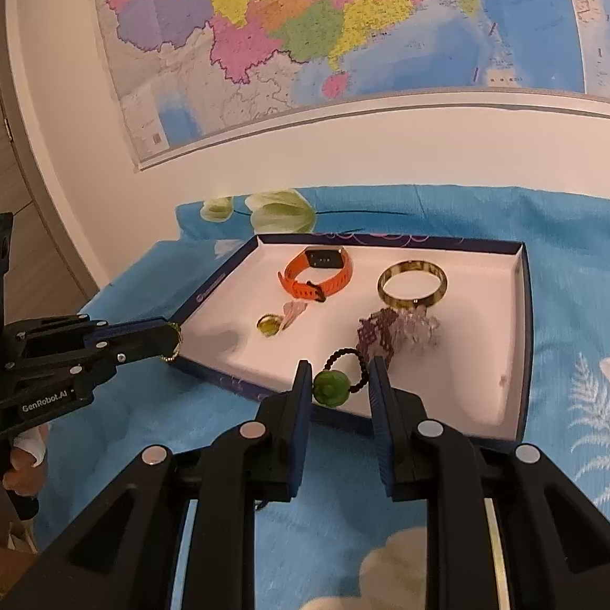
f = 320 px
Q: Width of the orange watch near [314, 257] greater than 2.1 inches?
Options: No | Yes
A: Yes
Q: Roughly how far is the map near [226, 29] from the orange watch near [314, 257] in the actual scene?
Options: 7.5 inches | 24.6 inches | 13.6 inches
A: 13.6 inches
